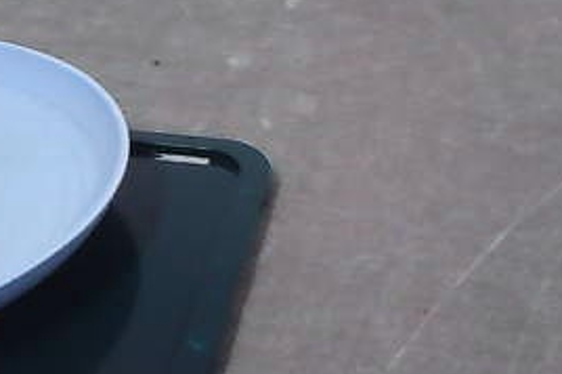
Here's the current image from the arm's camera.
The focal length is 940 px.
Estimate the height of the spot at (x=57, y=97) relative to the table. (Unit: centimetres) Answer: 2.7
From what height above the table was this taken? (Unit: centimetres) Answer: 21.2
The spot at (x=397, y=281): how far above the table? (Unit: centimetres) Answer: 0.0
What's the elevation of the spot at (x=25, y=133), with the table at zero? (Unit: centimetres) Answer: 1.6
